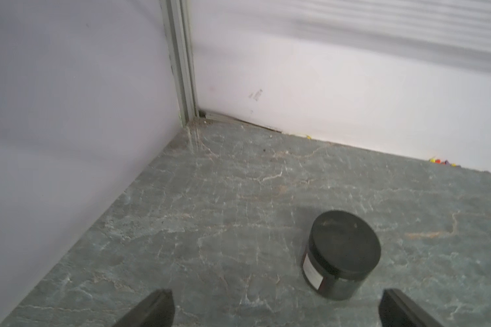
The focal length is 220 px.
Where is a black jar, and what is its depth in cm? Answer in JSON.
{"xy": [343, 253], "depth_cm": 20.8}
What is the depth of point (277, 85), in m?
0.434
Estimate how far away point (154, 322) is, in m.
0.083
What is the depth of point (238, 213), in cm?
30.4
